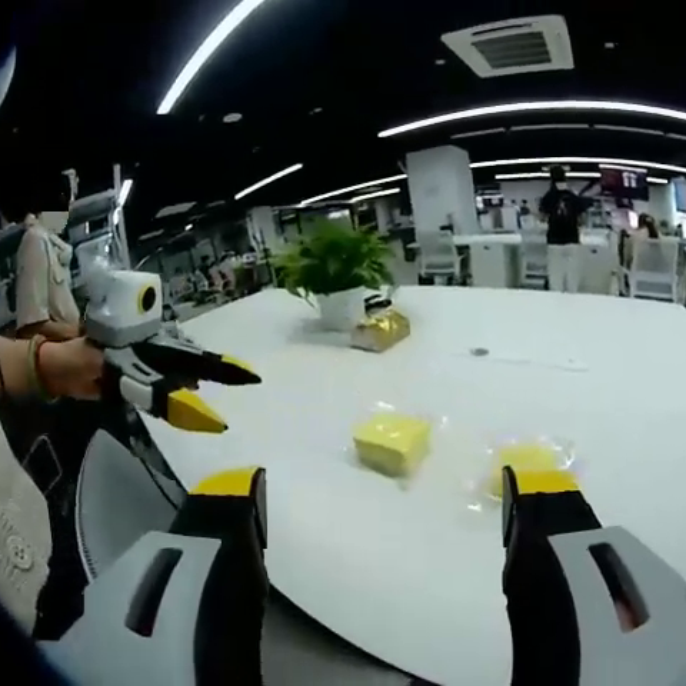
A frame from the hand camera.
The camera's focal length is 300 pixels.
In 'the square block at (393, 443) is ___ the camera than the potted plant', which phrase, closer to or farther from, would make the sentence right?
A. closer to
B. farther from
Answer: A
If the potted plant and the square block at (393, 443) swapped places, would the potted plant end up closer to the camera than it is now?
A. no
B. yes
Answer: B
